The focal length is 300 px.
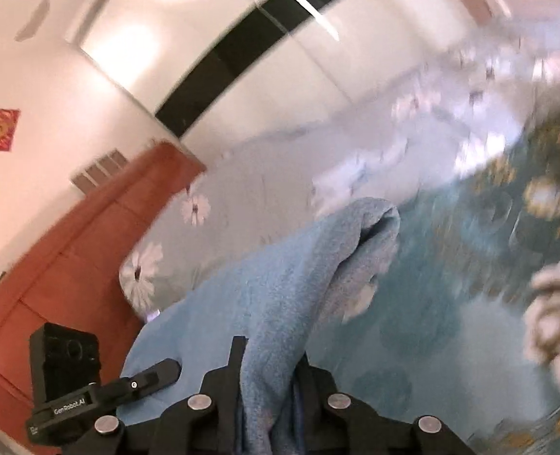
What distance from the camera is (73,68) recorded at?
5.223ft

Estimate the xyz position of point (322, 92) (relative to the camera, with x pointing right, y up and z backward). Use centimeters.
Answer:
(26.6, 83.9, -169.9)

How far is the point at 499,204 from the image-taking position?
370mm

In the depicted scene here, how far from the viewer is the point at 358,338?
400 millimetres

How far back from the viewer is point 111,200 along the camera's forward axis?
1.237 meters

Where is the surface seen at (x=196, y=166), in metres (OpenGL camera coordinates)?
(-0.534, 0.401, -1.855)

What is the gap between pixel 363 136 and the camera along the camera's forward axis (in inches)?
38.22

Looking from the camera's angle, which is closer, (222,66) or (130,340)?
(130,340)

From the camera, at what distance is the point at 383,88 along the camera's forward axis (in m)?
1.236

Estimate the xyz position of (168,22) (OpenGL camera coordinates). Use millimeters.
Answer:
(-704, 1405, -1551)

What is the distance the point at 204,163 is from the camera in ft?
6.891

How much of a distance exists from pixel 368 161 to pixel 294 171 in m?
0.582

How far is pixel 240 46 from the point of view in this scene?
1610mm

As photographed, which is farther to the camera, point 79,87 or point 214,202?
point 79,87

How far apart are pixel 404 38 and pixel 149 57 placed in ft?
5.422

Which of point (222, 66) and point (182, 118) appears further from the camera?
point (182, 118)

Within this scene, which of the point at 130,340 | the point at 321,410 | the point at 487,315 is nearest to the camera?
the point at 321,410

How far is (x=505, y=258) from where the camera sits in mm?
302

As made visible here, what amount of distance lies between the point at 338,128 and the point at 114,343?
1.254 m

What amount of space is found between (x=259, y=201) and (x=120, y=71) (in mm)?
1658

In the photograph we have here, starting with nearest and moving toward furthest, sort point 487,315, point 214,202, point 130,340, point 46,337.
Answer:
1. point 46,337
2. point 487,315
3. point 130,340
4. point 214,202

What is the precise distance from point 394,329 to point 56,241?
3.917ft

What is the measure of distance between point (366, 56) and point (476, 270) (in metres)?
1.628
